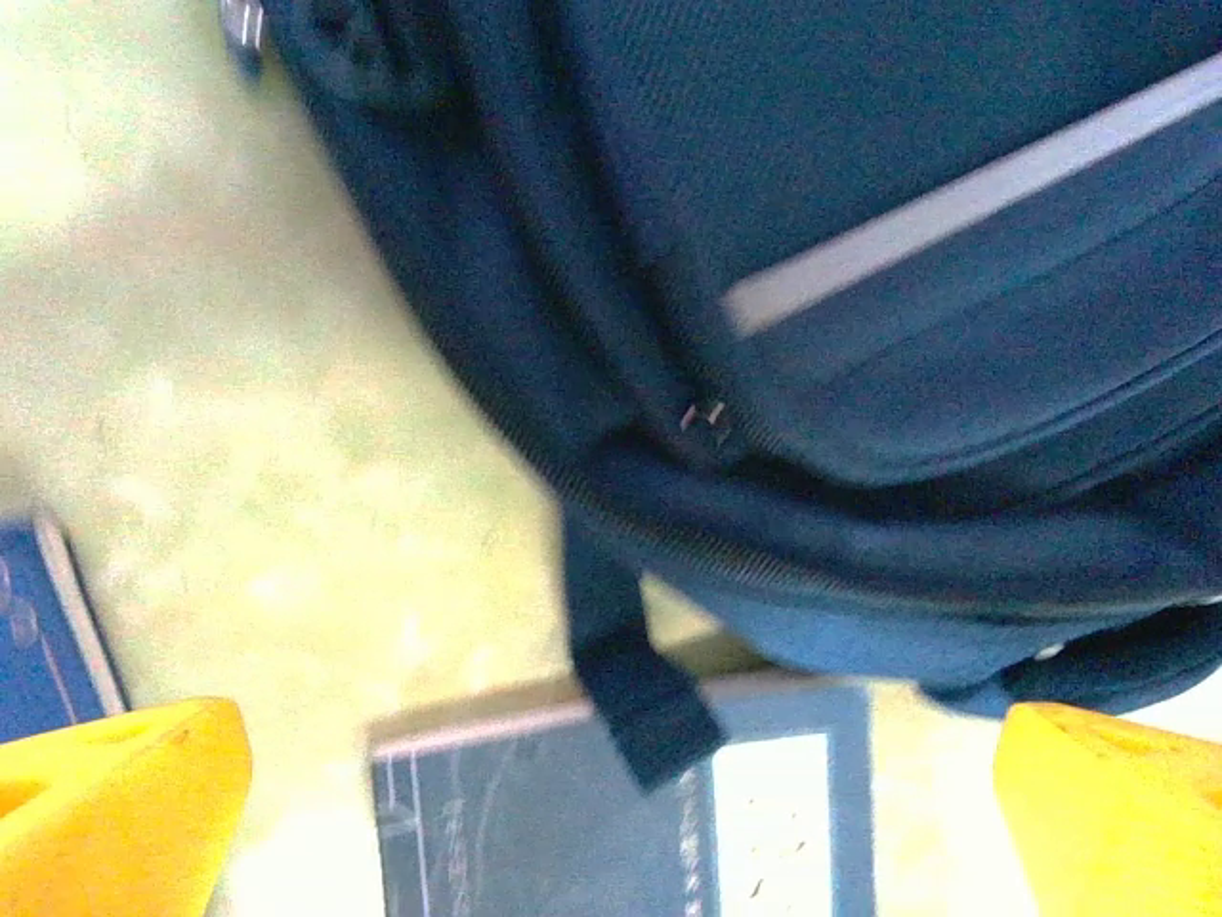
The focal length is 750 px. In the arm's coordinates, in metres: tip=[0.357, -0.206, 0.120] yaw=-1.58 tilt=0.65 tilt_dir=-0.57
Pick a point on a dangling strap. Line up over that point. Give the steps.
Dangling strap: pixel (640, 698)
Where the gripper would land: (469, 583)
Offset right in the picture: about 0.040 m
Offset up in the picture: about -0.029 m
Picture right, in the arm's axes = (cos(yaw), sin(yaw)) = (cos(-1.58), sin(-1.58)) = (-0.009, -1.000)
Picture up, in the arm's axes = (-sin(yaw), cos(yaw)) = (1.000, -0.009)
Move = offset right * picture right + offset up * picture up = 0.040 * (-0.009, -1.000) + (-0.029) * (1.000, -0.009) = (-0.029, -0.040) m
New position = tip + move = (0.357, -0.206) + (-0.029, -0.040) = (0.328, -0.246) m
Length of the move = sqrt((-0.029)^2 + (-0.040)^2) = 0.049 m
Lined up before the move (within 0.02 m)? 0.049 >= 0.02, so no
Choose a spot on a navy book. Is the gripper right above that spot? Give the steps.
Navy book: pixel (478, 822)
Where the gripper would land: (469, 583)
Offset right in the picture: about 0.002 m
Offset up in the picture: about -0.059 m
Picture right, in the arm's axes = (cos(yaw), sin(yaw)) = (cos(-1.58), sin(-1.58)) = (-0.009, -1.000)
Picture up, in the arm's axes = (-sin(yaw), cos(yaw)) = (1.000, -0.009)
Move = offset right * picture right + offset up * picture up = 0.002 * (-0.009, -1.000) + (-0.059) * (1.000, -0.009) = (-0.059, -0.001) m
New position = tip + move = (0.357, -0.206) + (-0.059, -0.001) = (0.298, -0.207) m
Length of the move = sqrt((-0.059)^2 + (-0.001)^2) = 0.059 m
Lined up (within 0.02 m)? 0.059 >= 0.02, so no
